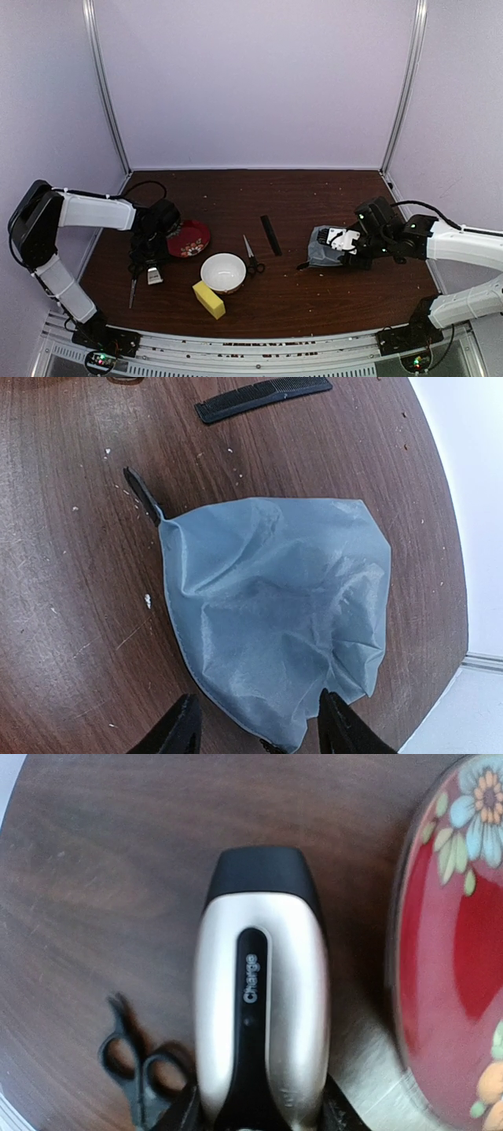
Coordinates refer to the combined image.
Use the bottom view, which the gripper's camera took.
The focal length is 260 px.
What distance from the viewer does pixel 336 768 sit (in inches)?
3.11

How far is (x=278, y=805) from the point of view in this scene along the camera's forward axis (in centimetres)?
8.5

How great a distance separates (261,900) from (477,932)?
3.01 inches

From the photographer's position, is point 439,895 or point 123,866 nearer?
point 439,895

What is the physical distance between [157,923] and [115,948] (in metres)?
0.03

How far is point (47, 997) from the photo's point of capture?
0.398ft

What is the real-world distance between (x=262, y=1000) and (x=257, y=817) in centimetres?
6.4

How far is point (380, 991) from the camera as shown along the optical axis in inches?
3.41

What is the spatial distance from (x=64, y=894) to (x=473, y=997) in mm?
187

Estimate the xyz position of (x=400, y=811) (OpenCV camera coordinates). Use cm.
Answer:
(5.1, -5.0, 7.7)

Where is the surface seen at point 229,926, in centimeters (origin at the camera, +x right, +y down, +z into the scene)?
(-0.8, -0.6, 6.9)

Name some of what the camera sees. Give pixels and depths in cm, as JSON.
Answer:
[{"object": "red patterned plate", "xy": [460, 958], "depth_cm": 7.3}]

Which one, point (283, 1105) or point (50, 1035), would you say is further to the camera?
point (50, 1035)

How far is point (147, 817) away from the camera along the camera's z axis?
0.10m

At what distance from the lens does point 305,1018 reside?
6.7 cm

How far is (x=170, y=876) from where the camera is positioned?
0.10 meters

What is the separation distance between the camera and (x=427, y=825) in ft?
0.20

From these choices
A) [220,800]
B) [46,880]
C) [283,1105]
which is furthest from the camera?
[46,880]
